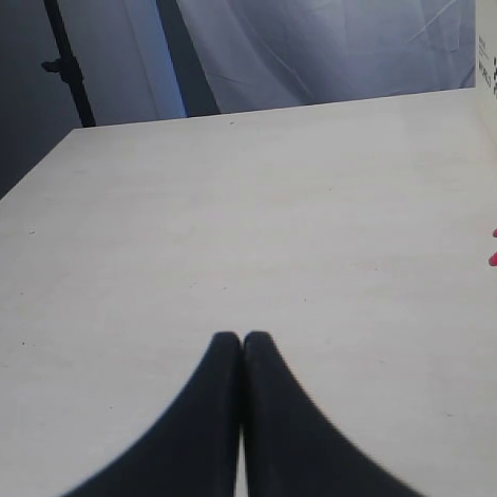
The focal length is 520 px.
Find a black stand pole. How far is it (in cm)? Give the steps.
Location: (67, 65)
Edges: (46, 71), (76, 61)
Size in pixels = √((76 - 46)² + (71 - 61)²) = 32 px
True size ≈ 4.7 cm
Distance from the camera = focal length · true size / size in pixels = 520 · 4.7 / 32 = 76.4 cm
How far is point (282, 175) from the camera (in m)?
0.53
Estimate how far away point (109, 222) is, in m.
0.52
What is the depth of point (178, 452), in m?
0.07
